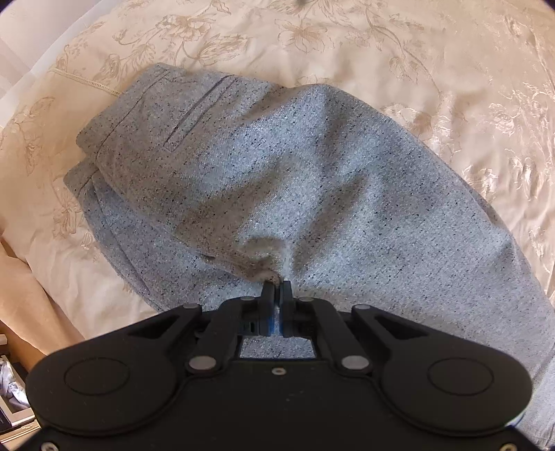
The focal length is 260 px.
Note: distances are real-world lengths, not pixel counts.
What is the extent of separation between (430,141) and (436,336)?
22.9cm

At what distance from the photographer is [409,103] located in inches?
9.26

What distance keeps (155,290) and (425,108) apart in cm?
31.8

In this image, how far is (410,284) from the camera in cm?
16.9

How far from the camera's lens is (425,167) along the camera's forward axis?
0.571 feet

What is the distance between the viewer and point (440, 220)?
0.556ft

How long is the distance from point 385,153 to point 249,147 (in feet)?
0.334

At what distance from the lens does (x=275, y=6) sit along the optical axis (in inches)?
10.34

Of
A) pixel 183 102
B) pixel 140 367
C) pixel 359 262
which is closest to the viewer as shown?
pixel 140 367

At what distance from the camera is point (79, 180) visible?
189 mm

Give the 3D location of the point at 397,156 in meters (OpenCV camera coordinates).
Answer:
(0.086, -0.055, 0.177)

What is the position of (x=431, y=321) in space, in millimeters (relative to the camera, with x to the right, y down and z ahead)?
(114, 72, 167)

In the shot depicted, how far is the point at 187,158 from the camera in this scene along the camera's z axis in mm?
181

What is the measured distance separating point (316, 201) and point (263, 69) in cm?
17.5

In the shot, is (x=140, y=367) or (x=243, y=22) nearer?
(x=140, y=367)

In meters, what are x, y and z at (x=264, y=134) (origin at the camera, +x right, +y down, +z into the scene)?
(-0.014, -0.072, 0.187)

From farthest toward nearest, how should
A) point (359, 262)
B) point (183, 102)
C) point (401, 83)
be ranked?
point (401, 83)
point (183, 102)
point (359, 262)

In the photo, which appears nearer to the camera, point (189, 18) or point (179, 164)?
point (179, 164)

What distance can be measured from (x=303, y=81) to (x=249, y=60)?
70 mm

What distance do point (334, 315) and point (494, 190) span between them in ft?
0.873

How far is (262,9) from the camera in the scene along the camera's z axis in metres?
0.261

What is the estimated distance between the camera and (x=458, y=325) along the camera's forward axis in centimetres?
16.7
